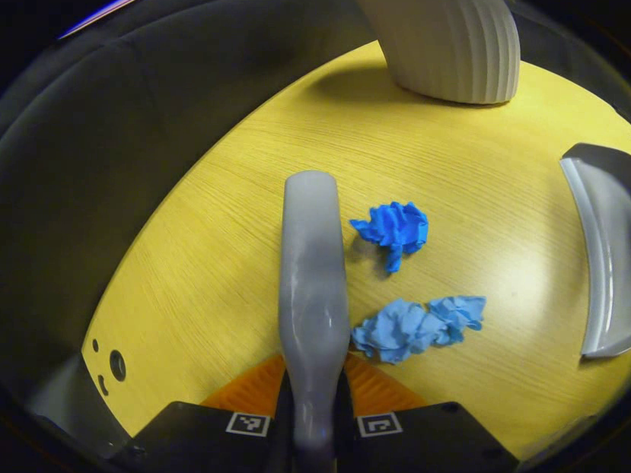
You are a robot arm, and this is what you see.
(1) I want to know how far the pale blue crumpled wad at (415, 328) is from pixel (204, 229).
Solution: 21.3 centimetres
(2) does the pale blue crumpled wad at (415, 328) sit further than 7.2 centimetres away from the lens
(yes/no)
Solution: Yes
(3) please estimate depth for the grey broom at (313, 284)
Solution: 11.5 centimetres
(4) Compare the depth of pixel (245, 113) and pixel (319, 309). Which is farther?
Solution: Pixel (245, 113)
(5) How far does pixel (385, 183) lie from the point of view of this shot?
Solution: 19.2 centimetres
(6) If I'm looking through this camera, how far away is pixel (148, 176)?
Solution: 24.2 centimetres
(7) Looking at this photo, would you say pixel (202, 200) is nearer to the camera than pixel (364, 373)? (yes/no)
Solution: No
